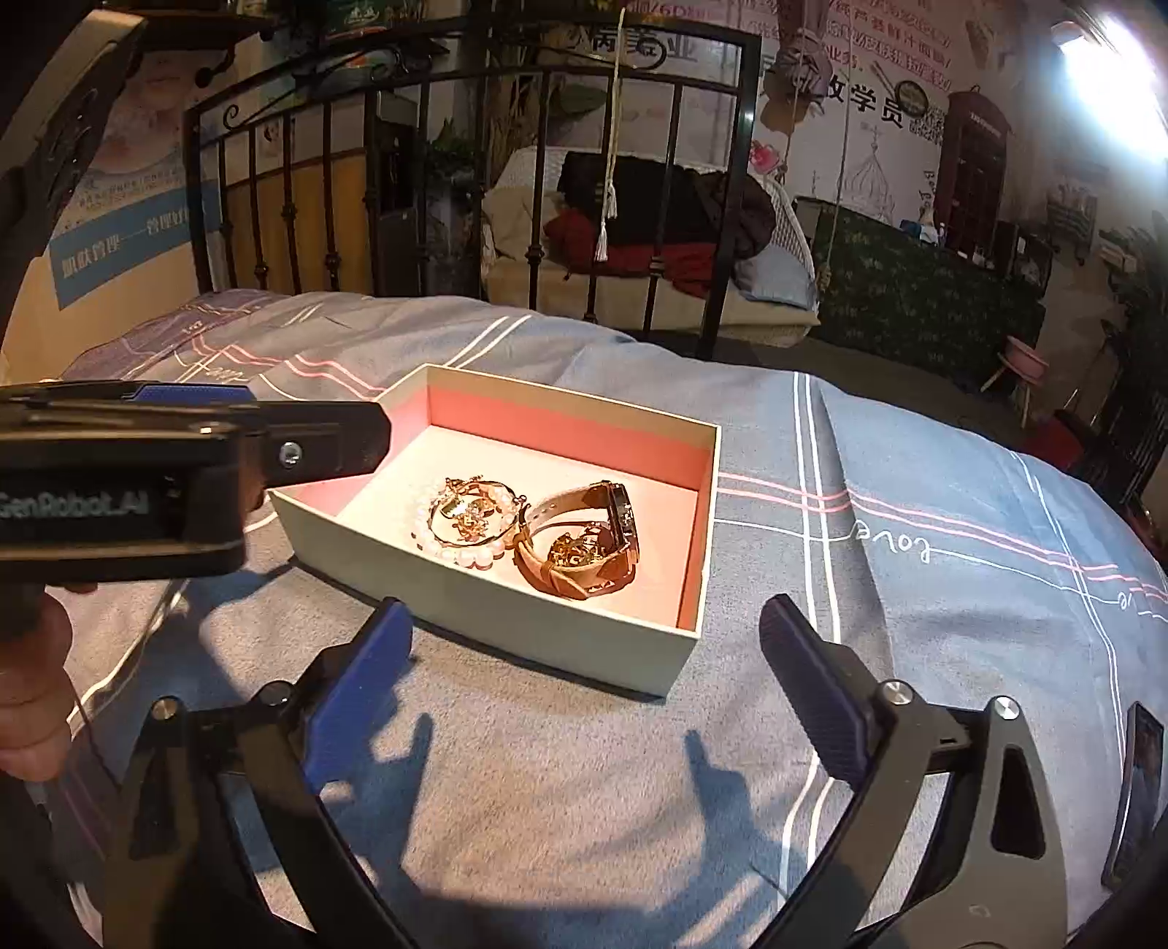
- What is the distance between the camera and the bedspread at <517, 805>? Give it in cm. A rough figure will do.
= 12
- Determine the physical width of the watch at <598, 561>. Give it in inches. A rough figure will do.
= 2
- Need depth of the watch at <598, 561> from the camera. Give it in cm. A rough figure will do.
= 20
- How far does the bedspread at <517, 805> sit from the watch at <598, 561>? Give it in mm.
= 111
